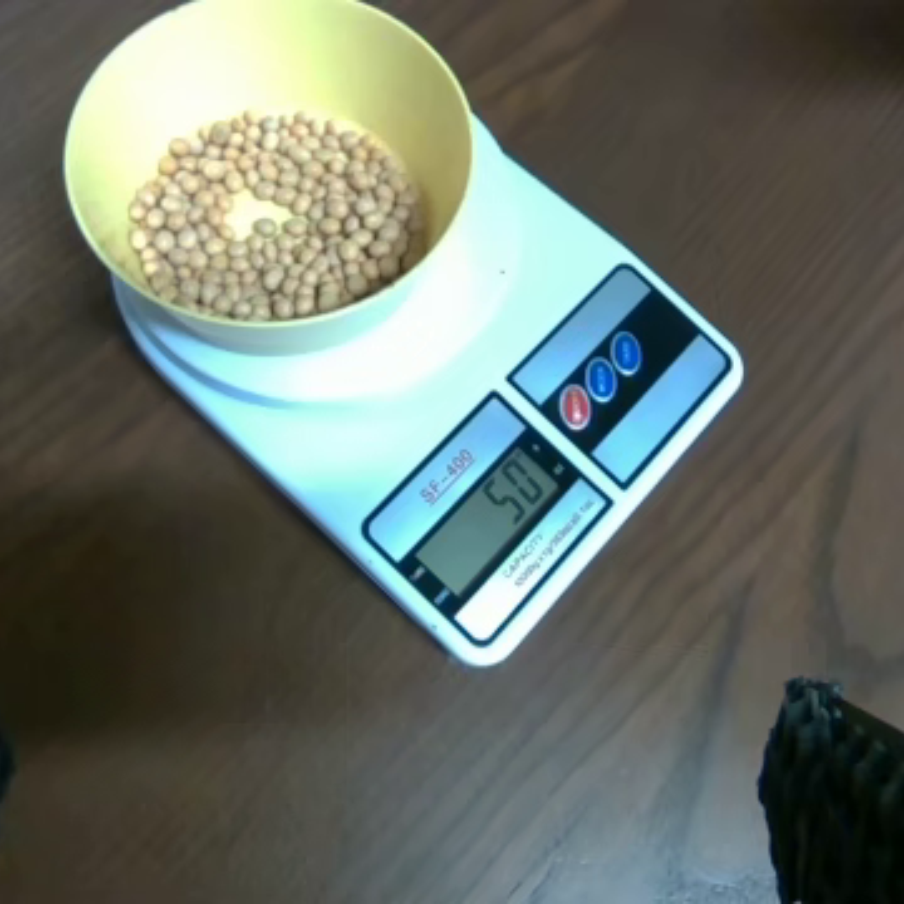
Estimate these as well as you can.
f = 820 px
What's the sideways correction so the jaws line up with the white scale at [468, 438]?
right: 2.6 cm

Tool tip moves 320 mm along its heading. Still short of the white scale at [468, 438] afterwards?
no

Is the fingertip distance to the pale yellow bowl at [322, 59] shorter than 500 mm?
yes

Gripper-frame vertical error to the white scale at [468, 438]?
down: 4.4 cm

